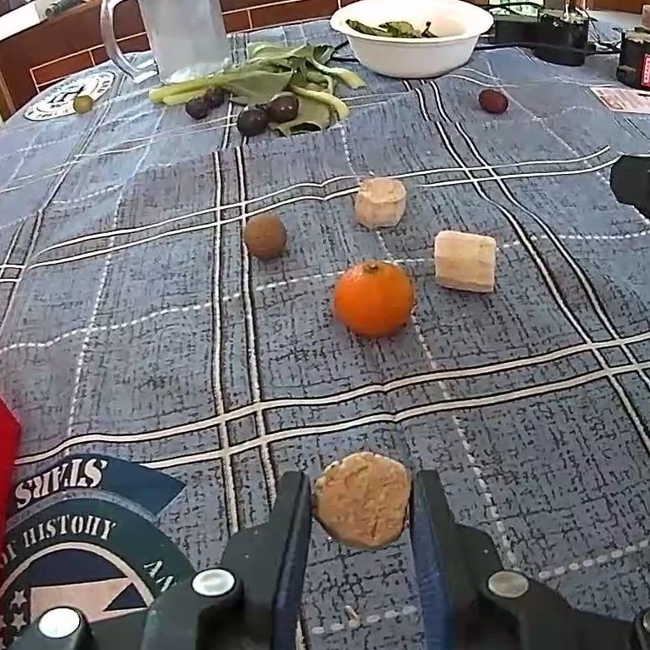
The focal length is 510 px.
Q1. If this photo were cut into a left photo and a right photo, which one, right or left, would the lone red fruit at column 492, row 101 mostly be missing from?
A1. Left

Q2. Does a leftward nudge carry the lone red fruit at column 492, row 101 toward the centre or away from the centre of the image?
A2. Toward the centre

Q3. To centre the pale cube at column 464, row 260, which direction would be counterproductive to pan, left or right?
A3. Left

